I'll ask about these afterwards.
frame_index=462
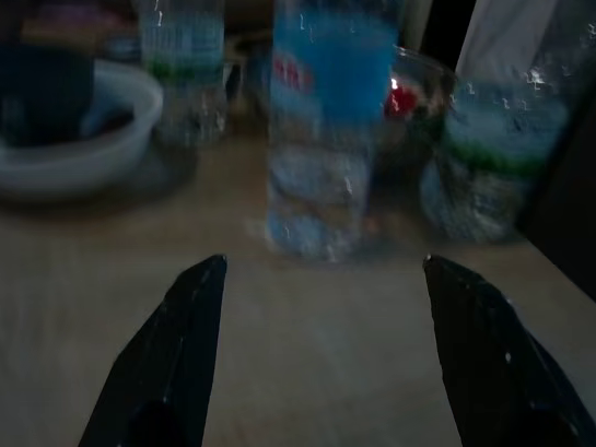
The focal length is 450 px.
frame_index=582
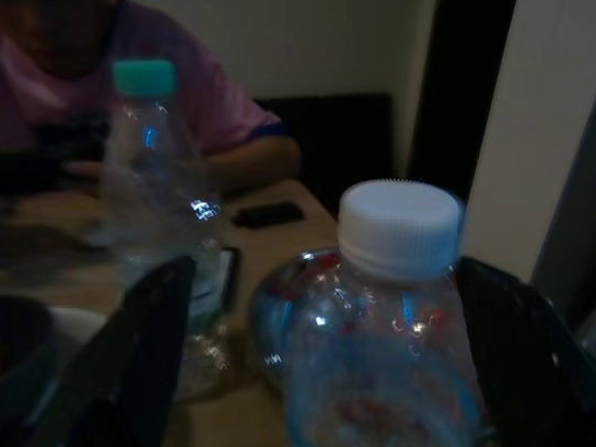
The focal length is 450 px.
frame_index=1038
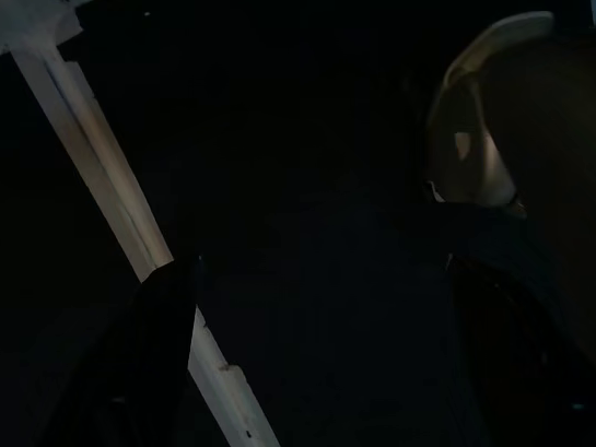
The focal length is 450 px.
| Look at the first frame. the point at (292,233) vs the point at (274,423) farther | the point at (292,233) |
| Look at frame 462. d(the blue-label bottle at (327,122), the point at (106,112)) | 0.226 meters |
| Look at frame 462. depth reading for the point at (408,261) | 0.295 meters |
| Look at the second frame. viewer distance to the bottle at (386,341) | 0.114 meters |
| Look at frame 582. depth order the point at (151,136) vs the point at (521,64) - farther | the point at (521,64) |
